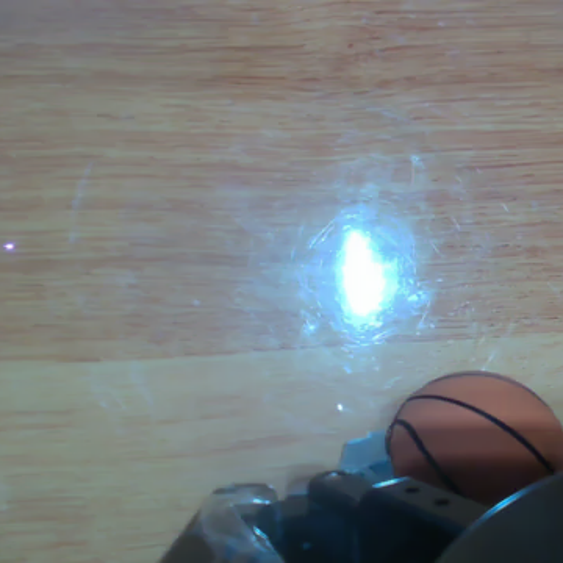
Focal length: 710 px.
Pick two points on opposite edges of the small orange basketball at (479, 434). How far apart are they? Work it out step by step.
True size ~ 6.1 cm
Edge pixels: (395, 473), (544, 405)
Apparent size = sqrt((544 - 395)**2 + (473 - 405)**2) = 164 px
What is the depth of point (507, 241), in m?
0.267
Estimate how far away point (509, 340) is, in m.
0.263
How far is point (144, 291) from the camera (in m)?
0.266
